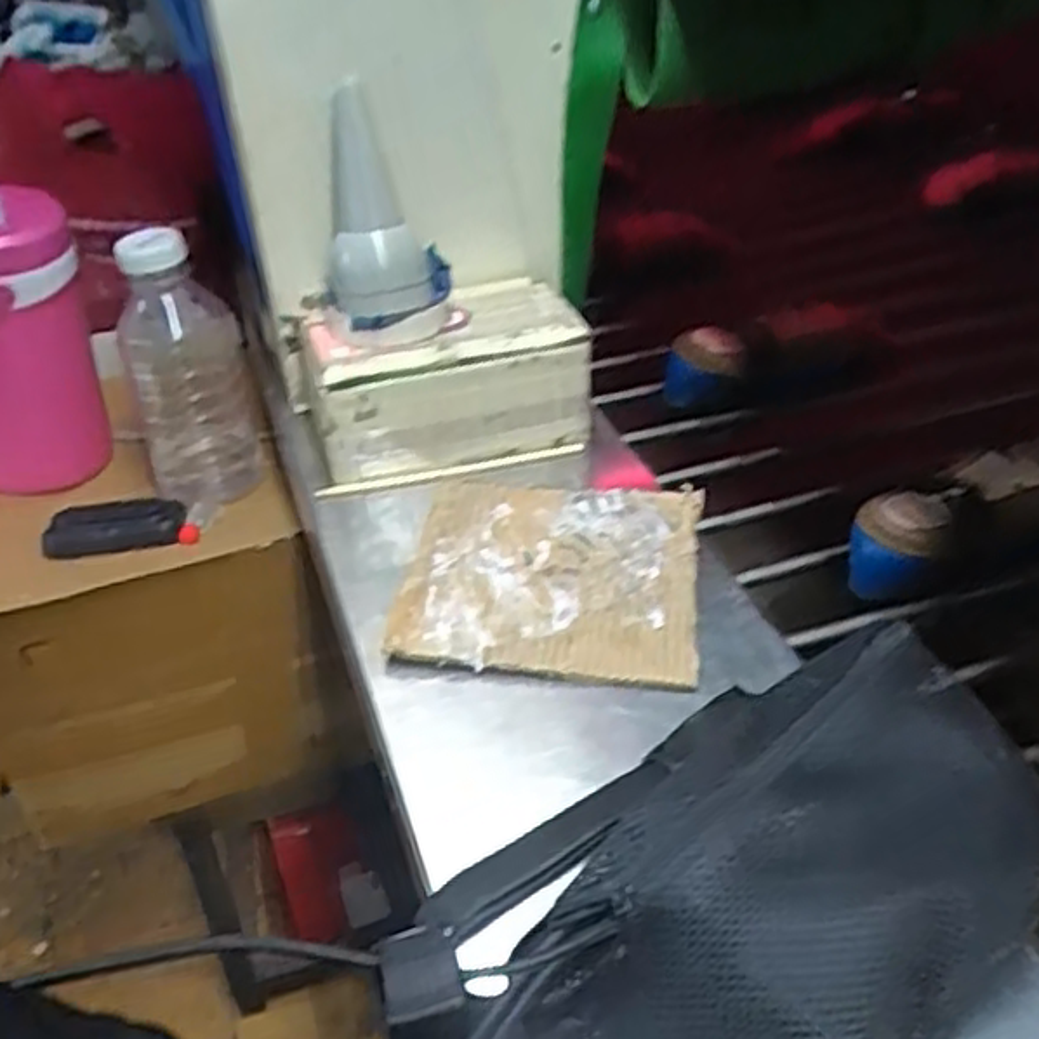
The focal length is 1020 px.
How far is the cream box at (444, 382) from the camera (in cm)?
75.1
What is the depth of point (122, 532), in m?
0.798
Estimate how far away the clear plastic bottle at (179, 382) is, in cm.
82.6
